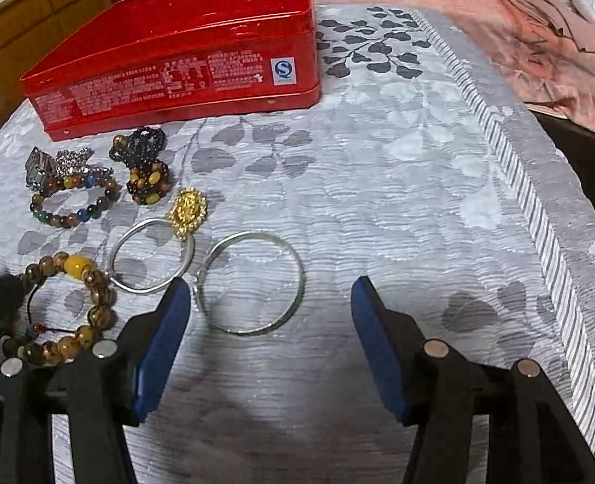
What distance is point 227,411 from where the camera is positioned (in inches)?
4.51

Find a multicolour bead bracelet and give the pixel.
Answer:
(74, 198)

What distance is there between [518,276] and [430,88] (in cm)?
16.0

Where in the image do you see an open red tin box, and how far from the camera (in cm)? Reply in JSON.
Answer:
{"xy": [183, 62], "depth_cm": 18.6}

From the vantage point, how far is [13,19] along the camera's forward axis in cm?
81.4

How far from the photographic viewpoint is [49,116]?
0.212 metres

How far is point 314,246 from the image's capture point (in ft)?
0.510

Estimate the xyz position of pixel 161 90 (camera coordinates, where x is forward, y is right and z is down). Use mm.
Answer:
(203, -94, -104)

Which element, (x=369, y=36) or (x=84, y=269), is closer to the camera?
(x=84, y=269)

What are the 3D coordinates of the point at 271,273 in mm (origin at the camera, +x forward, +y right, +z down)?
(149, -11, 14)

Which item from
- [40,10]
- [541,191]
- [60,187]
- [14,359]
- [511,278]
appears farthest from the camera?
[40,10]

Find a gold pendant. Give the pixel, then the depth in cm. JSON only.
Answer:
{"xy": [187, 212], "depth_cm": 16.8}

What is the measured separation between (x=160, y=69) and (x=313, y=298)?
175 millimetres

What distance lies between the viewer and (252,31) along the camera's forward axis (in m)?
0.172

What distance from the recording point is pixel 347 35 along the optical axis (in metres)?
0.290

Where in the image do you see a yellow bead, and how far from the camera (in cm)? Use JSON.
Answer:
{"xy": [77, 267], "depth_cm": 14.6}

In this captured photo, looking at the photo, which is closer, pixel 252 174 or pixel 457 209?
pixel 457 209

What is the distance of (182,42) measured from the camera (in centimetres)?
17.4

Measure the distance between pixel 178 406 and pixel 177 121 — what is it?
195 millimetres

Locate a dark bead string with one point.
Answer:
(145, 167)

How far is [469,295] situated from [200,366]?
0.381 ft

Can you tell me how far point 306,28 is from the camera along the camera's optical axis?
174 millimetres
